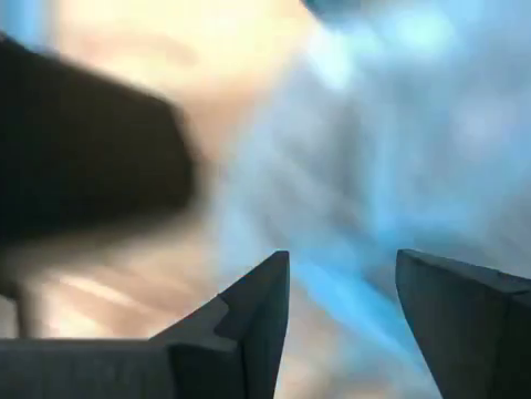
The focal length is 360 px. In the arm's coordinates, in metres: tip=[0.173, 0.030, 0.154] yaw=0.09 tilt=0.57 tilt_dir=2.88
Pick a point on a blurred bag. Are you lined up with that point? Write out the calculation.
Blurred bag: pixel (474, 133)
Spot straight below the gripper: (449, 193)
Gap right in the image ≈ 0.013 m
Gap up in the image ≈ 0.042 m
Image right, in the arm's axes = (cos(yaw), sin(yaw)) = (cos(0.09), sin(0.09)) = (0.996, 0.090)
Image up, in the arm's axes = (-sin(yaw), cos(yaw)) = (-0.090, 0.996)
Move = gap right × image right + gap up × image up = 0.013 × (0.996, 0.090) + 0.042 × (-0.090, 0.996) = (0.009, 0.043) m
Target = tip + move = (0.173, 0.030) + (0.009, 0.043) = (0.182, 0.073) m
Length of the move = √(0.009² + 0.043²) = 0.044 m
Lined up (within 0.02 m)? 0.044 ≥ 0.02, so no
